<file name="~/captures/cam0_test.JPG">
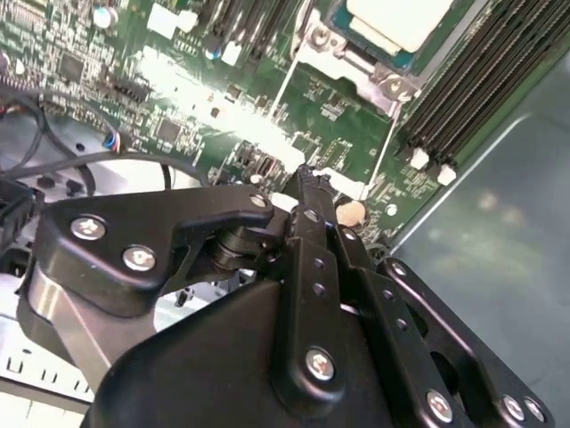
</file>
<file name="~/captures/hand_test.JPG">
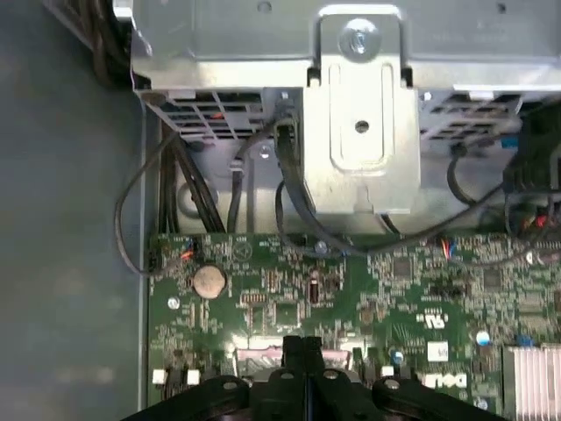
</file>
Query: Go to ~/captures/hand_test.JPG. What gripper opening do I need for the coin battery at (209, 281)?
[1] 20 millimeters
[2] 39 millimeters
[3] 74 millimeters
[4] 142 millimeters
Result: [1] 20 millimeters
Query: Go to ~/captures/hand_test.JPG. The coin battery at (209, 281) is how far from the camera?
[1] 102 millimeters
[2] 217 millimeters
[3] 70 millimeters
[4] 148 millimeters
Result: [2] 217 millimeters
